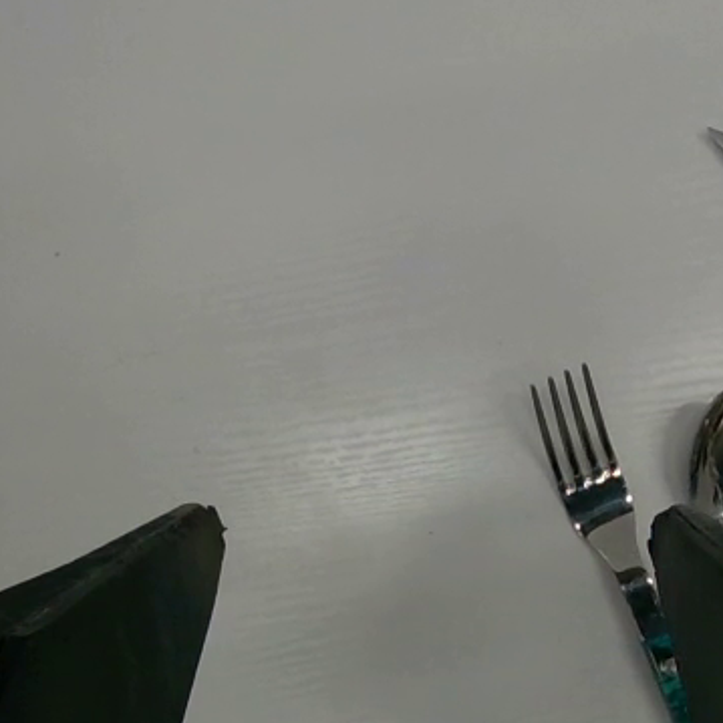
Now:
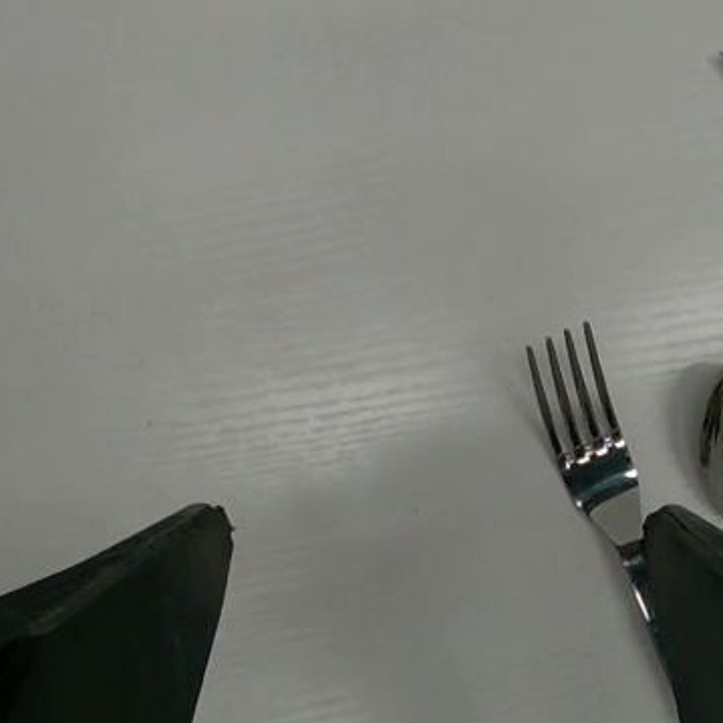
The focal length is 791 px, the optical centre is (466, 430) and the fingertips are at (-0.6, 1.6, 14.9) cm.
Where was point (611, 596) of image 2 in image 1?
[610, 618]
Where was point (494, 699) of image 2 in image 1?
[503, 718]
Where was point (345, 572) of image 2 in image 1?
[366, 592]
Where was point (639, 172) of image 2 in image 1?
[635, 233]
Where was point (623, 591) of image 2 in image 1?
[621, 614]
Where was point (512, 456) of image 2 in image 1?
[519, 485]
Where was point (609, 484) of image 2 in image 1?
[606, 509]
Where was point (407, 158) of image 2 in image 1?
[427, 221]
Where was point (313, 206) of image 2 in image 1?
[342, 262]
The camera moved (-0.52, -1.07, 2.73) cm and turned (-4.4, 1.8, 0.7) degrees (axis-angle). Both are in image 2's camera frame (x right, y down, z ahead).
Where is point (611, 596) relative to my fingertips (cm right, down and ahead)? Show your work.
Same point in image 1: (610, 618)
Lens distortion: small
Corrected for the turn = (610, 618) rotated by (4.4, -1.8, -0.7) degrees = (584, 552)
Parallax in y = 552 − 596 = -44 px
Pixels from centre = 552 − 430 = 122 px
Depth = (focal length × move down − pixels from centre × move ahead) / parallax = (791 × (-1.07) − 122 × 2.73) / (-44) = (-846.37 − 333.06) / (-44) = -1179.43 / (-44) = 26.8 cm
Right of the camera = (x − centre x) × depth / focal length = (611 − 466) × 26.8 / 791 = 4.9 cm
Down from the camera = (y − centre y) × depth / focal length = (596 − 430) × 26.8 / 791 = 5.6 cm
From the fingertips = (right, down, depth) − fingertips = (4.9, 5.6, 26.8) − (-0.6, 1.6, 14.9) = (5.5, 4.0, 11.9) cm
If I closed now, would that point be between the fingertips? no
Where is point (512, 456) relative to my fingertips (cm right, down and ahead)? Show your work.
Same point in image 1: (519, 485)
Lens distortion: small
Corrected for the turn = (519, 485) rotated by (4.4, -1.8, -0.7) degrees = (494, 424)
Parallax in y = 424 − 456 = -32 px
Pixels from centre = 424 − 430 = -6 px
Depth = (focal length × move down − pixels from centre × move ahead) / parallax = (791 × (-1.07) − (-6) × 2.73) / (-32) = (-846.37 − (-16.38)) / (-32) = -829.99 / (-32) = 25.9 cm
Right of the camera = (x − centre x) × depth / focal length = (512 − 466) × 25.9 / 791 = 1.5 cm
Down from the camera = (y − centre y) × depth / focal length = (456 − 430) × 25.9 / 791 = 0.9 cm
From the fingertips = (right, down, depth) − fingertips = (1.5, 0.9, 25.9) − (-0.6, 1.6, 14.9) = (2.1, -0.7, 11.0) cm
If I closed now, would that point be between the fingertips? no
